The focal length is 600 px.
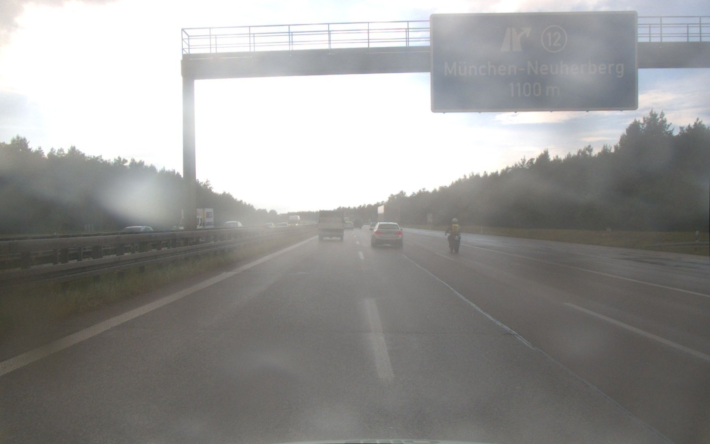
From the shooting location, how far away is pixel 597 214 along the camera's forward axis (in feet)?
154

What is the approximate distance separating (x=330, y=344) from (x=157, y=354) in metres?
2.08

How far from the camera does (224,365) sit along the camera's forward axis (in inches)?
257

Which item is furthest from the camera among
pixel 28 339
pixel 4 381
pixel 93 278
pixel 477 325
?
pixel 93 278

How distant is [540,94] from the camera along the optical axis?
2239 centimetres

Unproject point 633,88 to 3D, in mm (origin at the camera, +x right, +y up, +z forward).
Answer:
(10205, 4652, 22376)

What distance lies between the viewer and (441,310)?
1074 cm

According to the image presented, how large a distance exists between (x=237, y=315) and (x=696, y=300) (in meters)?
9.54

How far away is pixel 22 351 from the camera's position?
712 centimetres

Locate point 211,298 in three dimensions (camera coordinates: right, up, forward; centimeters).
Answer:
(-296, -152, 1186)

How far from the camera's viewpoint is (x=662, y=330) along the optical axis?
29.0 ft

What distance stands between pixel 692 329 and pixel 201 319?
24.7ft

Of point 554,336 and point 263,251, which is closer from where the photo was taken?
point 554,336

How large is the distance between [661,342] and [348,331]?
4.28 meters

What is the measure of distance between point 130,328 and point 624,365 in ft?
21.4

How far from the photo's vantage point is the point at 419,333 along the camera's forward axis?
8.54 meters

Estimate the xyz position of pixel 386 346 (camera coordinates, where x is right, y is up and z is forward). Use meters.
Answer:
(0.32, -1.53, 7.50)

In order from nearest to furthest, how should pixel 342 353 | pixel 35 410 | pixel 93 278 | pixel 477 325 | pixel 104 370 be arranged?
pixel 35 410
pixel 104 370
pixel 342 353
pixel 477 325
pixel 93 278

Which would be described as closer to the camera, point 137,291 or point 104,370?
point 104,370

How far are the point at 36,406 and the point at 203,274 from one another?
1233 cm

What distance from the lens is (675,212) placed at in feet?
172

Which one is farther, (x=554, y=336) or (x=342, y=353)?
(x=554, y=336)

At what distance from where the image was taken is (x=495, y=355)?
7067mm
